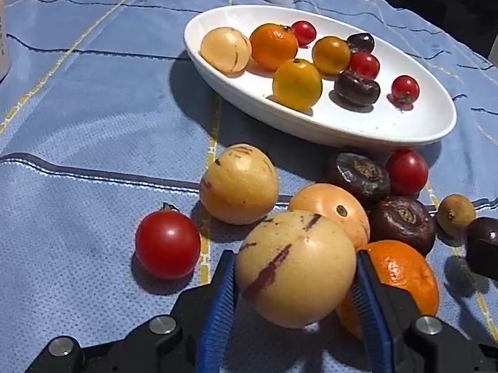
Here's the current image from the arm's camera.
- Work out the camera-relative left/right, up/down and forward/back move that takes the orange seen at 403,274 to the spot where the striped yellow melon seen at 295,269 is.
- left: 1.8 in, up: 0.5 in, back: 1.4 in
- Is the striped yellow melon seen at 295,269 less than 3.5 in wide?
- yes
